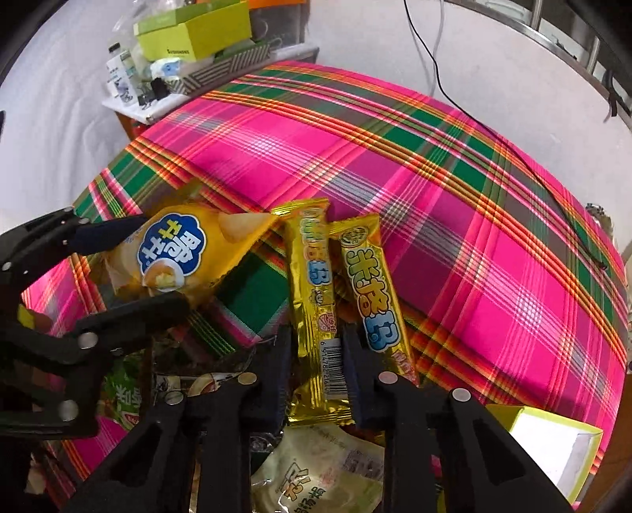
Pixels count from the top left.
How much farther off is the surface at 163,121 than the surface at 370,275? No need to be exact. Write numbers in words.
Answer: Five inches
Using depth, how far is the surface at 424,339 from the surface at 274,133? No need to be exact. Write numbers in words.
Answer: Nine inches
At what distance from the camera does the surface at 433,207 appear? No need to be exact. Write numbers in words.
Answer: Seven inches
